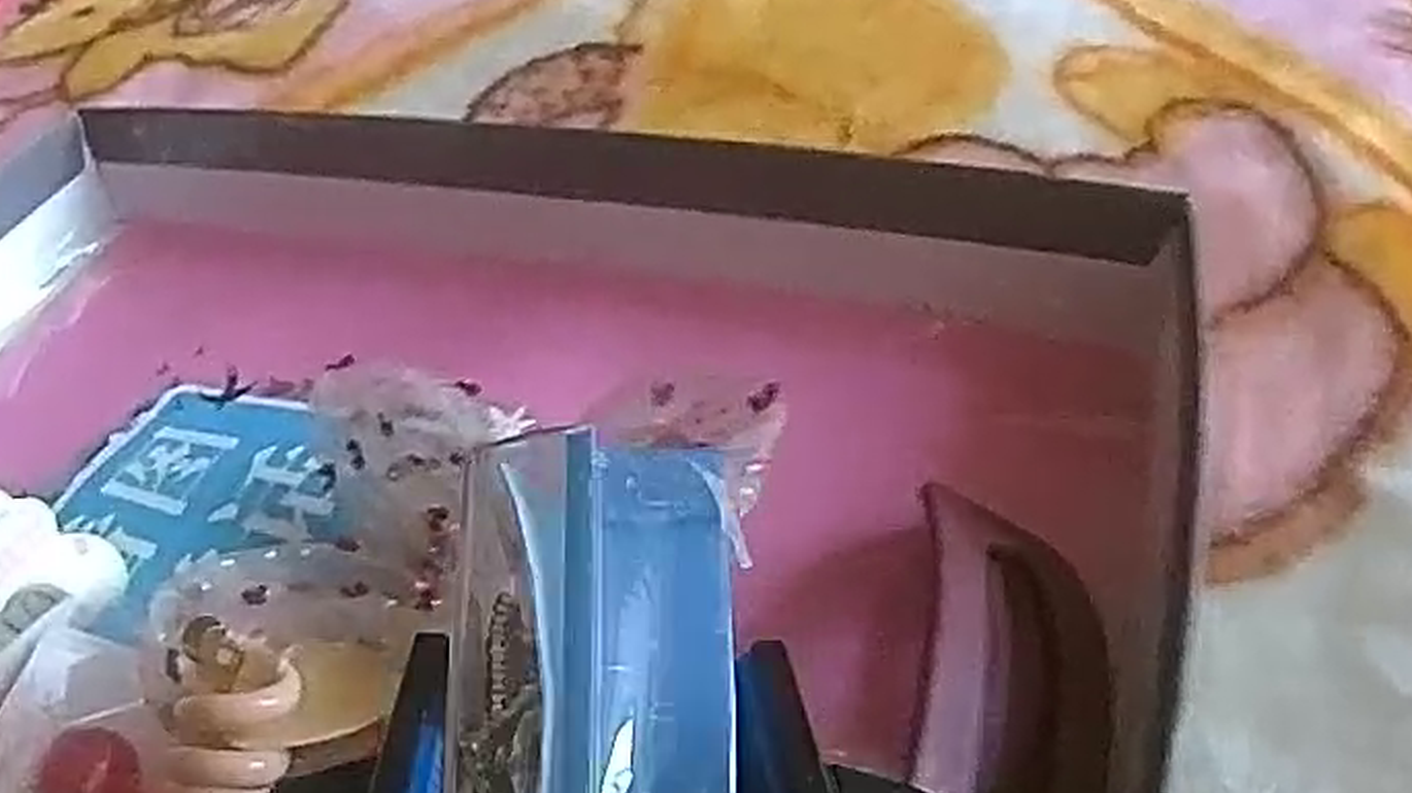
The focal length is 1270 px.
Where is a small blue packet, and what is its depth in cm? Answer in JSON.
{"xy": [590, 664], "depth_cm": 10.8}
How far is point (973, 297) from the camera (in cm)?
26.4
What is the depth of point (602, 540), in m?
0.114
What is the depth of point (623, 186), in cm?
29.0
